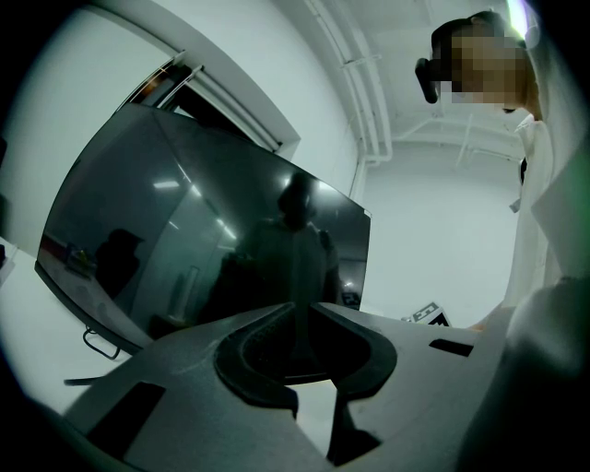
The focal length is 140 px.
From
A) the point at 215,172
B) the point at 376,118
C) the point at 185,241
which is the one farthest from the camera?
the point at 376,118

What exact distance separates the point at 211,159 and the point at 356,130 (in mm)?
2076

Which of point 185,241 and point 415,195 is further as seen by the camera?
point 415,195

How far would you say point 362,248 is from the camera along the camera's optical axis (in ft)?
0.935

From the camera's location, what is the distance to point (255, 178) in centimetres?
20.3

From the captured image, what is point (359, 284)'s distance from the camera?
26.5 cm

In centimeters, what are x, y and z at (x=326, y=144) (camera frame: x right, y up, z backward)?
(24.4, 79.1, -108.6)

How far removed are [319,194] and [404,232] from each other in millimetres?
1735

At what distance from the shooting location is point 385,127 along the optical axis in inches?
50.42

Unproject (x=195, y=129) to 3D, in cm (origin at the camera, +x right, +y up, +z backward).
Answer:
(-16.8, 17.1, -16.4)

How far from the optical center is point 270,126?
764 mm

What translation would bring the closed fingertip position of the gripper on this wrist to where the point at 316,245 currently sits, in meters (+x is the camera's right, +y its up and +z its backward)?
(0.022, 0.034, -0.123)

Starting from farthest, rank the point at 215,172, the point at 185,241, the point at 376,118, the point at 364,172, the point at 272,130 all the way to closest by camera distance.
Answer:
the point at 364,172
the point at 376,118
the point at 272,130
the point at 215,172
the point at 185,241

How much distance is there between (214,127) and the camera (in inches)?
7.06

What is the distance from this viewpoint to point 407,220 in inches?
58.42

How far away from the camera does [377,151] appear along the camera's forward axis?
1644mm

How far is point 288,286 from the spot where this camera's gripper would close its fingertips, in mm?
95

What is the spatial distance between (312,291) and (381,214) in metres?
1.851

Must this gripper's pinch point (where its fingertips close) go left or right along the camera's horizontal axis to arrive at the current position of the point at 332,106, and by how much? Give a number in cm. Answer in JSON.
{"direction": "right", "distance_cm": 32.1}

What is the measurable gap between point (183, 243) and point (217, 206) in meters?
0.064

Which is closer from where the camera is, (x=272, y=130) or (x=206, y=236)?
(x=206, y=236)

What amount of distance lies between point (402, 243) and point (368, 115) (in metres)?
1.576

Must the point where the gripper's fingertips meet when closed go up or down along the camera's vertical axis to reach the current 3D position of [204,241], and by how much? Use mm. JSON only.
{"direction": "up", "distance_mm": 45}

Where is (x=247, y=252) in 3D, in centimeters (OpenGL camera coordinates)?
(-7.0, -2.4, -18.1)

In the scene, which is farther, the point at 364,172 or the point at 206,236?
the point at 364,172

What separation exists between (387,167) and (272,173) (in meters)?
2.359

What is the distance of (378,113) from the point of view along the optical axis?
1.257 meters
